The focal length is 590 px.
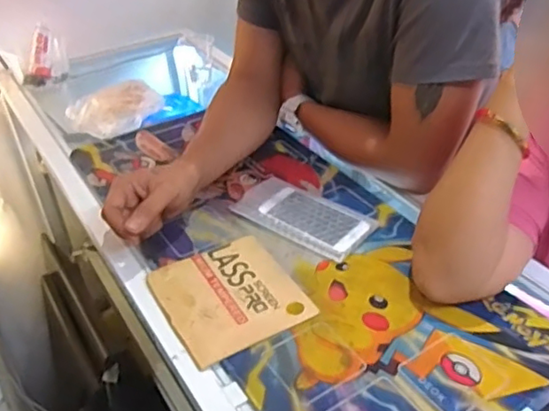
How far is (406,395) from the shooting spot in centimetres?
52.8

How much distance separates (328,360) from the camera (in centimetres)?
56.4

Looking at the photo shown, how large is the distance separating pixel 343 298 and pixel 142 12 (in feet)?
2.852

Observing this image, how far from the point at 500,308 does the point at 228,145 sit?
1.363 feet

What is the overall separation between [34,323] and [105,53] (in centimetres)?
67.4

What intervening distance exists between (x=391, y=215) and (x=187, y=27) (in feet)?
2.502

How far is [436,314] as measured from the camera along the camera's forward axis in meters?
0.602

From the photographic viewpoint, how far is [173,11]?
127.7 centimetres

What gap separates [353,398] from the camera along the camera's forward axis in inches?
20.87

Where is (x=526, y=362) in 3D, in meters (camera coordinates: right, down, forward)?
(0.239, 0.149, 0.547)

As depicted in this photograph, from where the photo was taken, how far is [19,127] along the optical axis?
120.1cm

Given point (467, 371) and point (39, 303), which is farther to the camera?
point (39, 303)

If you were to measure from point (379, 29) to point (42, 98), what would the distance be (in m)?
0.677

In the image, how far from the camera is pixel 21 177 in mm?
1264

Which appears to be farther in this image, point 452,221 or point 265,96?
point 265,96

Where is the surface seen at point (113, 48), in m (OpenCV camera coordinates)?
(-0.326, -0.319, 1.237)

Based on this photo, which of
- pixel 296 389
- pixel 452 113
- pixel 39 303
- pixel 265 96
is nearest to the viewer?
pixel 296 389

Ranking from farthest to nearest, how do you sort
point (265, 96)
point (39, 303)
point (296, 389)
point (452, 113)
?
point (39, 303) → point (265, 96) → point (452, 113) → point (296, 389)

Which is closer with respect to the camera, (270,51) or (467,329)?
(467,329)

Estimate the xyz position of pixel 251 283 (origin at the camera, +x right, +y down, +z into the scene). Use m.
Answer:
(-0.025, 0.087, 0.655)

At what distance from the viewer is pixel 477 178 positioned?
1.835 ft

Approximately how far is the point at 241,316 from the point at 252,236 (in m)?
0.133

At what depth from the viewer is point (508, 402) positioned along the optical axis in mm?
512
